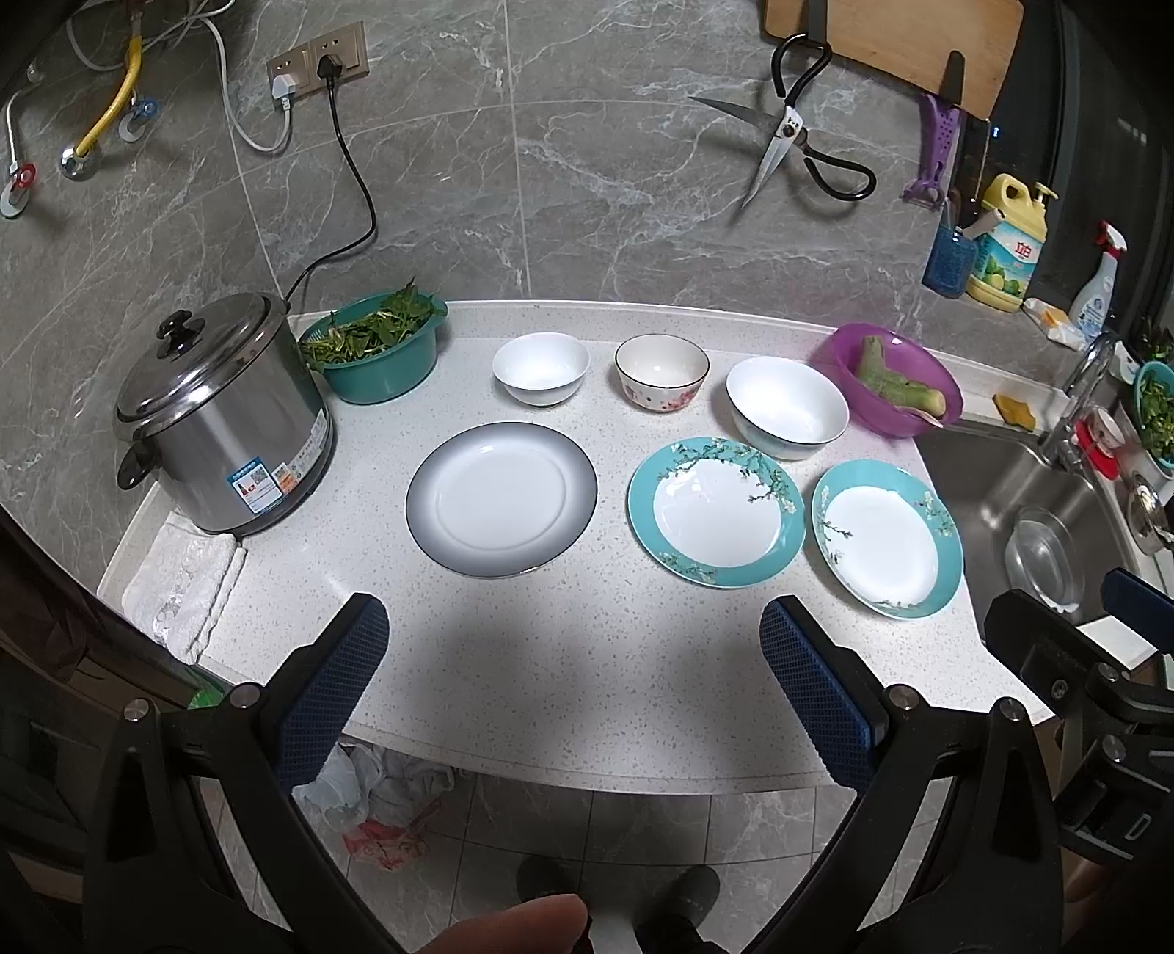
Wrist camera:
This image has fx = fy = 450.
In a list sorted by increasing x-coordinate, would an object exactly at the image centre come before or after the steel rice cooker?

After.

If you cut the photo in half but wanted to keep the steel rice cooker, which half would you keep, left or right?

Left.

